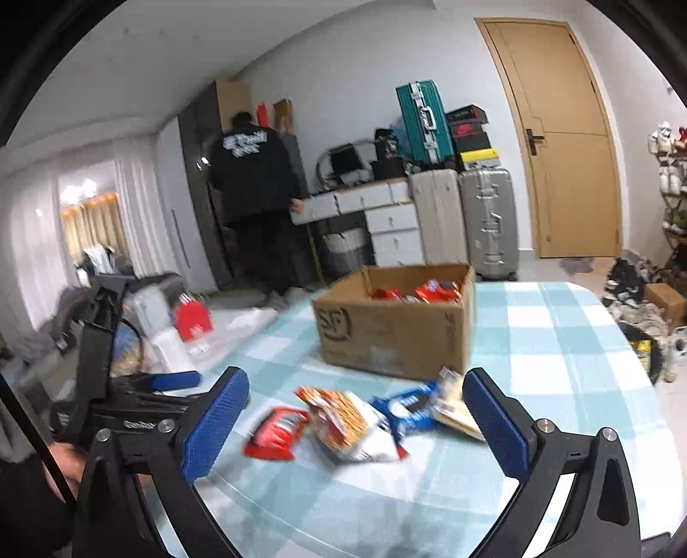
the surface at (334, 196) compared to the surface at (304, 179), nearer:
The surface at (334, 196).
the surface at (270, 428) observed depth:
0.24 m.
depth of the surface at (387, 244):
1.85 m.
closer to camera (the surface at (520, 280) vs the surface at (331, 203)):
The surface at (520, 280).
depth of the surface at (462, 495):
0.16 m.
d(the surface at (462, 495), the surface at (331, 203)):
1.92 m.
